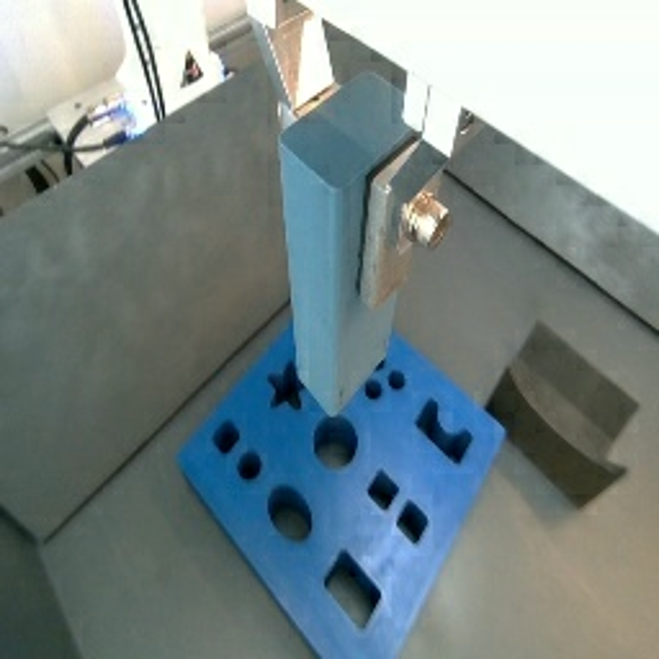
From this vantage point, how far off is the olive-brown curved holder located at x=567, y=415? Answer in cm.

around 44.6 centimetres

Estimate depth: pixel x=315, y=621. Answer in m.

around 0.318 metres

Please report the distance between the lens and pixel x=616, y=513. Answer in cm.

around 40.6 centimetres

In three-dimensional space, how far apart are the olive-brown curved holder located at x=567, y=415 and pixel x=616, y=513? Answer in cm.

around 8.3 centimetres

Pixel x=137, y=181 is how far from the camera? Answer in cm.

around 39.2 centimetres

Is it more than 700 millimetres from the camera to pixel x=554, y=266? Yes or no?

no

